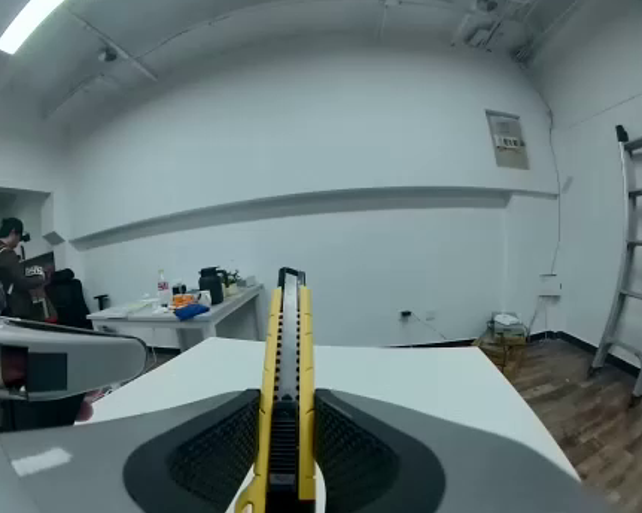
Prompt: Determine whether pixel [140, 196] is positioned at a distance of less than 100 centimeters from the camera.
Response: no

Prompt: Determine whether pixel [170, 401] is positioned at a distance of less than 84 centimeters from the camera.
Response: yes

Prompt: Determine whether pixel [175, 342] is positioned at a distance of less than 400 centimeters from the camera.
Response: yes

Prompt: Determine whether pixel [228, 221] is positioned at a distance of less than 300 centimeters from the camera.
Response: yes

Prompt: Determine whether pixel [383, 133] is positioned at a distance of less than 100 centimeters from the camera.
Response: no

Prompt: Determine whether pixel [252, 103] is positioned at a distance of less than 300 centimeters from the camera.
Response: yes

